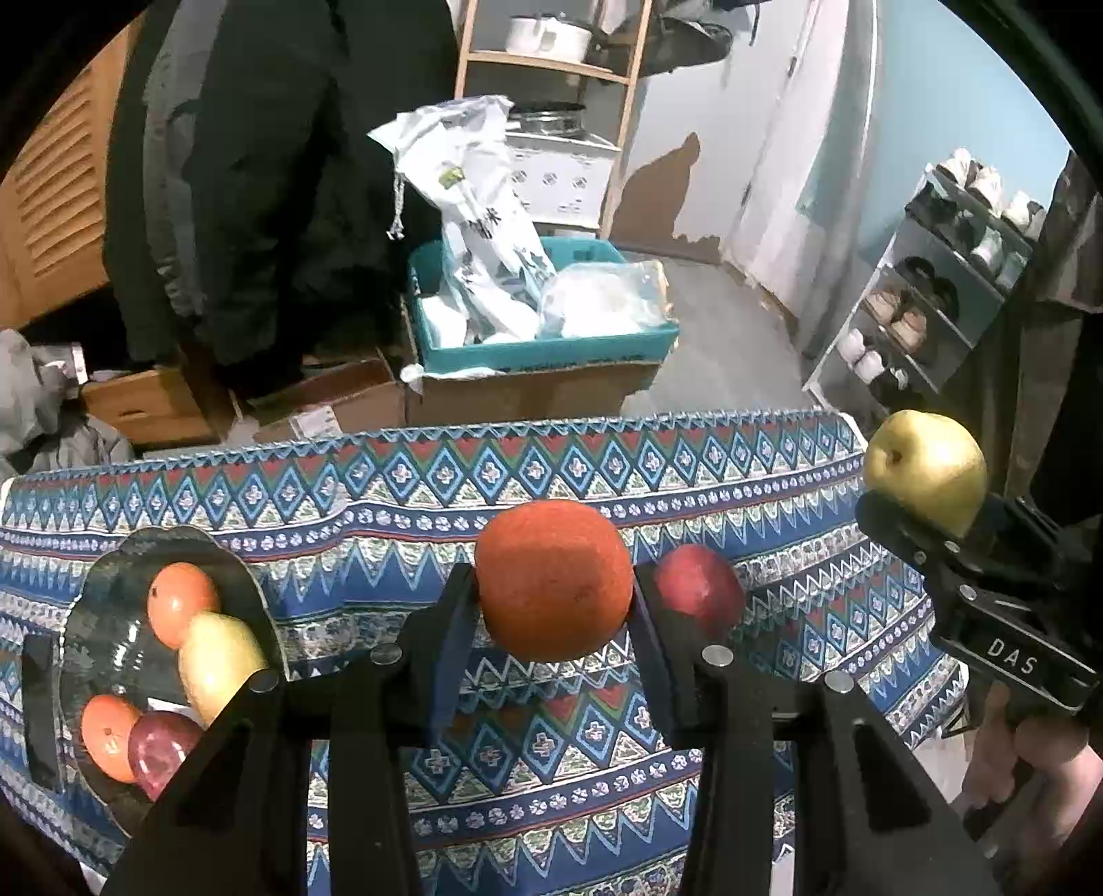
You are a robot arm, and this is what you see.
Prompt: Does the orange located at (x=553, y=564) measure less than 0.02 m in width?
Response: nope

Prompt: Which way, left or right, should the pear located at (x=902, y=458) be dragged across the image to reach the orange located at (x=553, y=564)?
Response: left

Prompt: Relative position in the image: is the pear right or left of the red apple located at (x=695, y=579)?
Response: right

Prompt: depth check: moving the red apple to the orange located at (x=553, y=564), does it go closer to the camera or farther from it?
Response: closer

